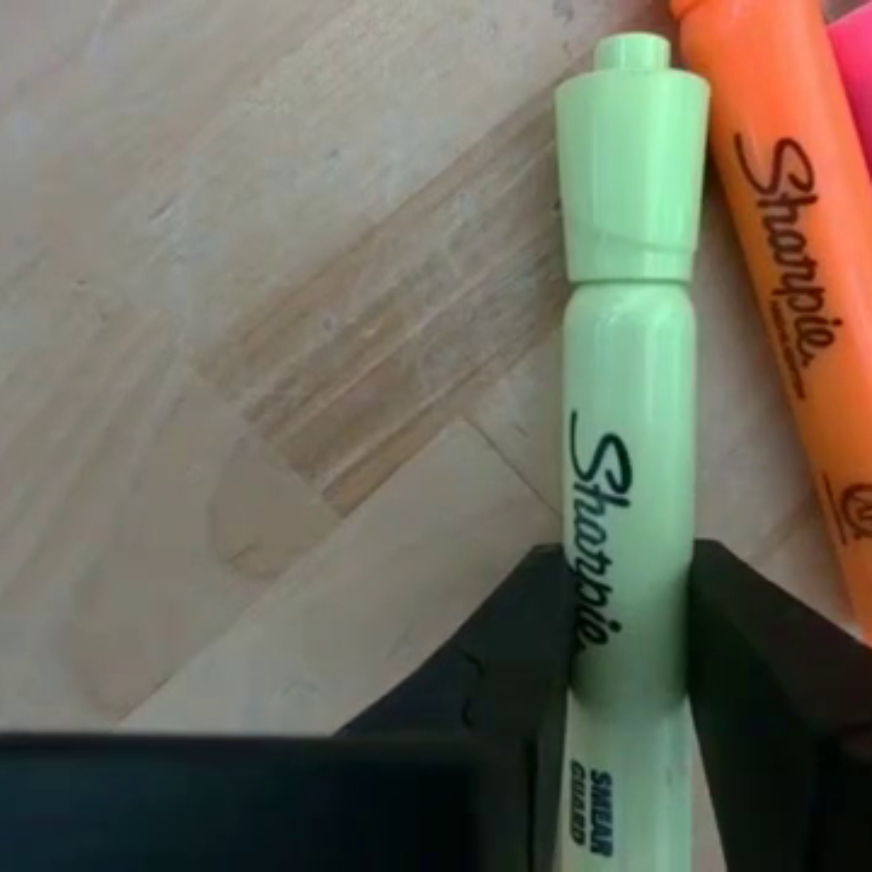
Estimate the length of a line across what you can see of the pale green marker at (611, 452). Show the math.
True size ≈ 1.6 cm
Edge pixels: (565, 452), (693, 452)
Apparent size = 693 − 565 = 128 px
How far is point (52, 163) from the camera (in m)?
0.089
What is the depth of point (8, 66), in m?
0.086
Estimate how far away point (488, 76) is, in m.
0.094
